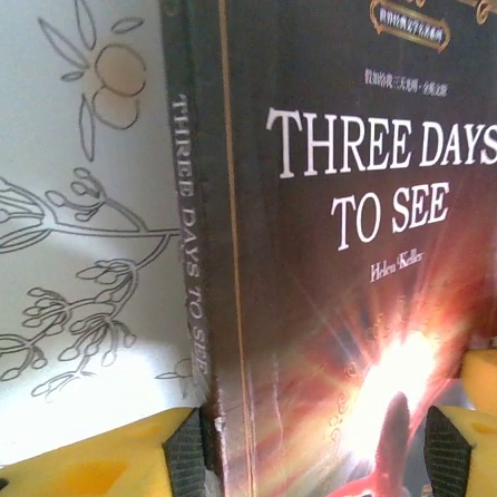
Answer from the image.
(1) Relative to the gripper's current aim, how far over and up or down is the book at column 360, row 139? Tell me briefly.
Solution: Move 0.009 m right and 0.055 m up.
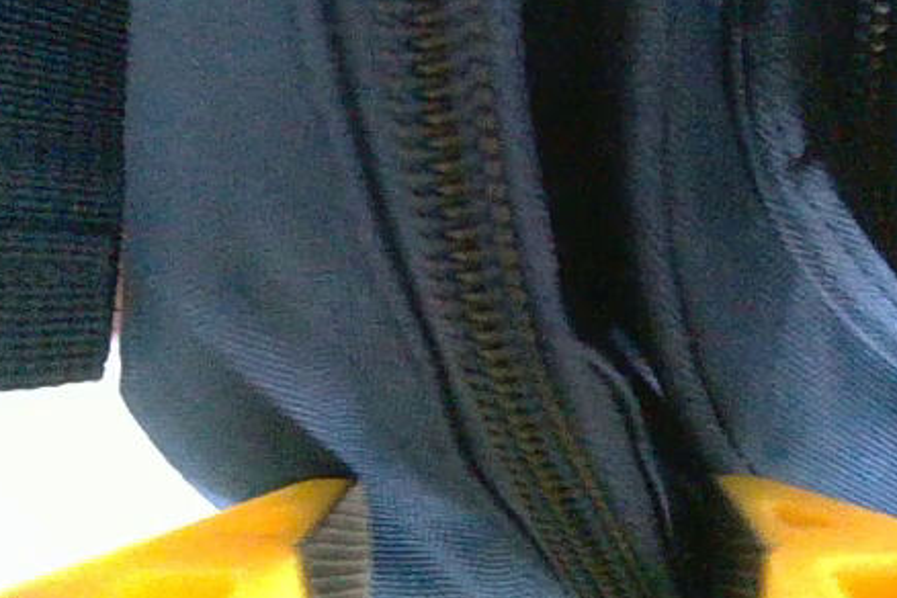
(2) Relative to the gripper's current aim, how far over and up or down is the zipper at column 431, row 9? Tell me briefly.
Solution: Move 0.009 m left and 0.059 m up.
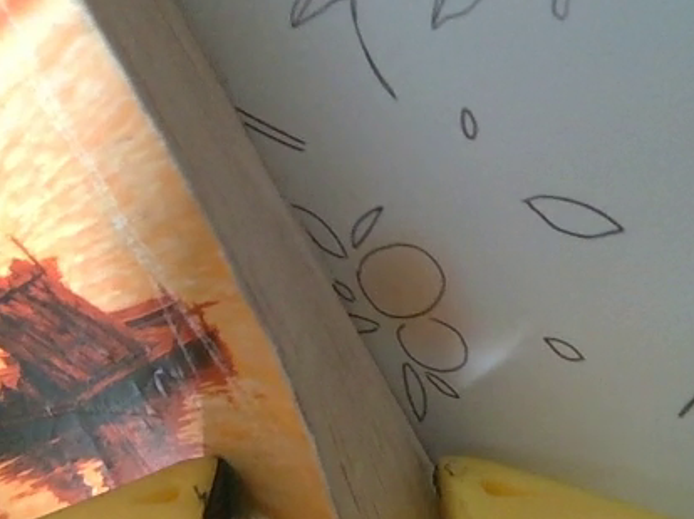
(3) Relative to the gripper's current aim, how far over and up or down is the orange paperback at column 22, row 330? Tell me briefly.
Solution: Move 0.043 m left and 0.022 m up.
